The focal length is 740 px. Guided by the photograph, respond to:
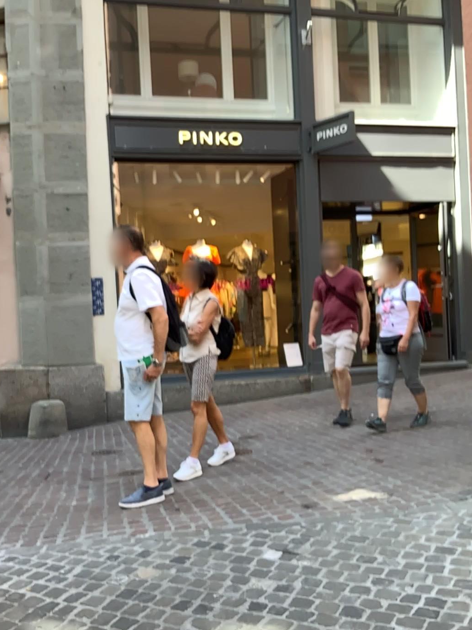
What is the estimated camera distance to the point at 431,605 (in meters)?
2.85

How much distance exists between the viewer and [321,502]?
4.24m

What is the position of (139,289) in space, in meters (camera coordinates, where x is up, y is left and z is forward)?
(0.17, 0.62, 4.70)

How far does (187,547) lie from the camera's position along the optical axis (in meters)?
3.67

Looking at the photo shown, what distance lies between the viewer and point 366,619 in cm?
279

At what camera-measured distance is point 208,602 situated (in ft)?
9.92

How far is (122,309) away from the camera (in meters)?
4.74

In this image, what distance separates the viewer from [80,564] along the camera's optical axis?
356 cm

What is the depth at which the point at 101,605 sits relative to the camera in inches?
121

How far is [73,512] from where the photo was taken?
4399mm
